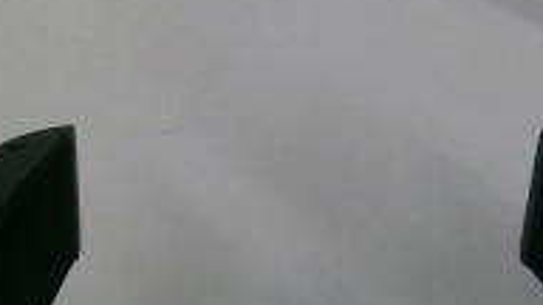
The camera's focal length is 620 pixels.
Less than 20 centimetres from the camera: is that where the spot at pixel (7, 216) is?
Yes.
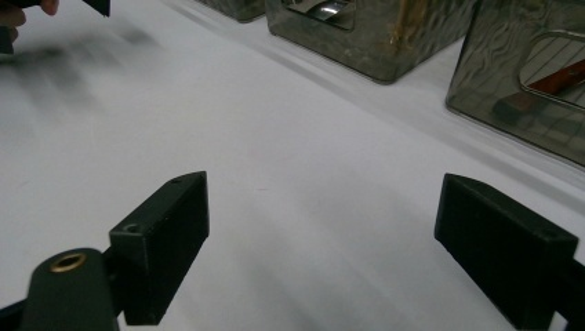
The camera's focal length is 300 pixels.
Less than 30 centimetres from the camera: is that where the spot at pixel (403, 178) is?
Yes.
